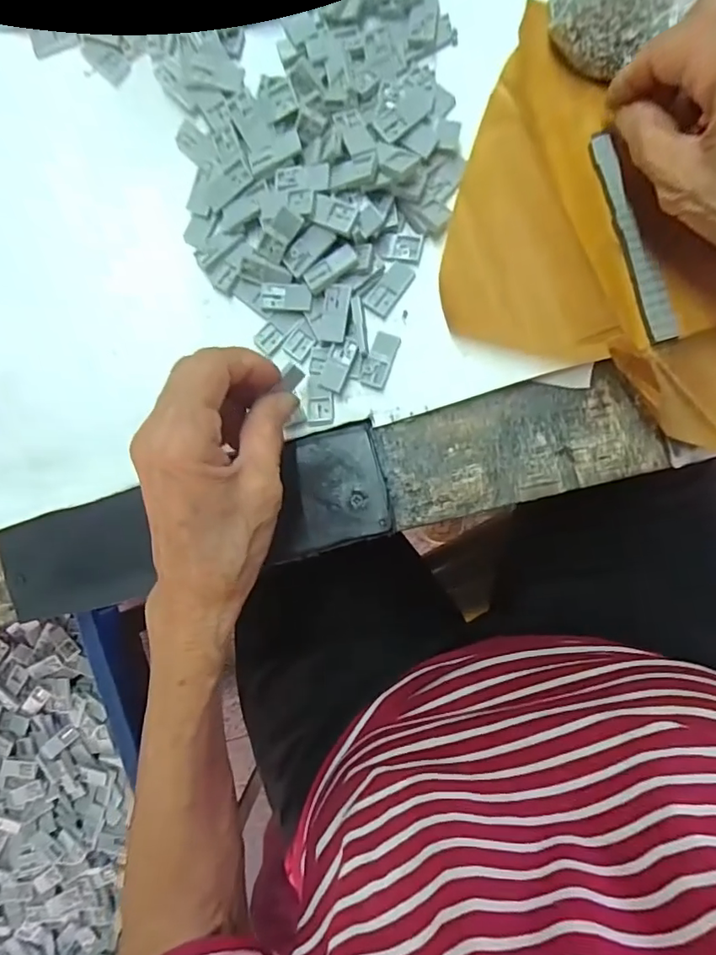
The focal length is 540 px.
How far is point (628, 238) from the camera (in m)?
0.265
